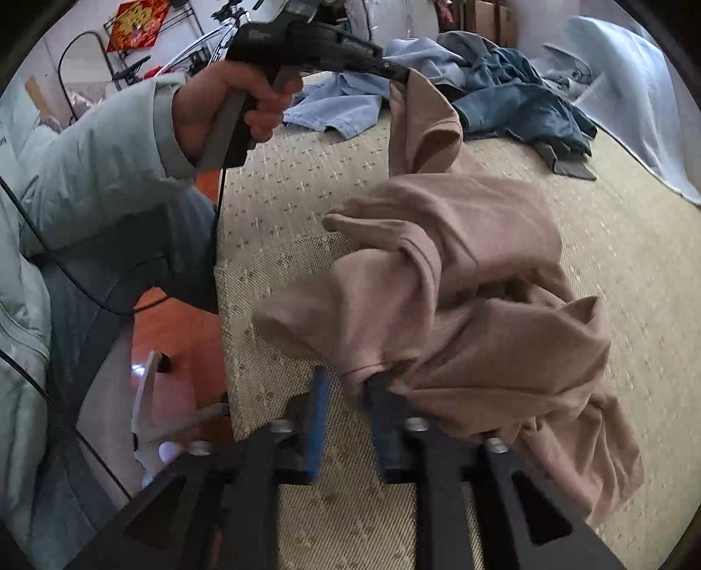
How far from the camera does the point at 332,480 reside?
0.167 metres

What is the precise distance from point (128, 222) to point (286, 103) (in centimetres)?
22.6

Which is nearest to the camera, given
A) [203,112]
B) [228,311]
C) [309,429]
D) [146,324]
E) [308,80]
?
[309,429]

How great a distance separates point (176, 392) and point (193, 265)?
52.9 centimetres

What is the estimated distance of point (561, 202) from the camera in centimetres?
23.9

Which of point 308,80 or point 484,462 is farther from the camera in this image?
point 308,80

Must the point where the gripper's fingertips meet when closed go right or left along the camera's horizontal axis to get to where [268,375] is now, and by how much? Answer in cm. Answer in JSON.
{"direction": "left", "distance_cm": 6.7}

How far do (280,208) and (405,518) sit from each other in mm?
341

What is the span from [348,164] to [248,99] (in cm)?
18.8

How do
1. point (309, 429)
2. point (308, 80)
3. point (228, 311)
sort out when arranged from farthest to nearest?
point (308, 80), point (228, 311), point (309, 429)

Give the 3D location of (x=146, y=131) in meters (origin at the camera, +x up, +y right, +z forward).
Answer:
(0.142, -0.165, 0.141)

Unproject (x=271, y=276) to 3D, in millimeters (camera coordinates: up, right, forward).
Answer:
(26, -75, 264)

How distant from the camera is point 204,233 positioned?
329mm

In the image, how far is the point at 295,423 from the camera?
0.082 meters

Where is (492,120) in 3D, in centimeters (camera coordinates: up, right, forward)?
(27.5, 22.1, 29.2)

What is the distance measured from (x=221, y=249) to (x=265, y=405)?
199 mm

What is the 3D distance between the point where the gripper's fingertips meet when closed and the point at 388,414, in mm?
46

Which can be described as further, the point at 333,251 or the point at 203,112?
the point at 333,251

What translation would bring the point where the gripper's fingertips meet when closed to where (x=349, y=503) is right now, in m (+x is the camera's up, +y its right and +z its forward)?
(-0.109, 0.001, 0.027)

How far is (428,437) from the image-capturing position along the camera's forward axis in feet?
0.231

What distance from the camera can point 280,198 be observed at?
1.056 ft

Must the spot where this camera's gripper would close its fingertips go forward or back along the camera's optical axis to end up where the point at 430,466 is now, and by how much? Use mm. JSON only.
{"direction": "back", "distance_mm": 71}

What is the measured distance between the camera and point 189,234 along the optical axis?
0.311 meters

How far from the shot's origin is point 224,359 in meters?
0.226

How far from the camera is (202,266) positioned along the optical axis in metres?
0.347

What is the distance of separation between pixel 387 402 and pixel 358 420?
10.8 centimetres

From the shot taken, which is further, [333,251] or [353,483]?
[333,251]
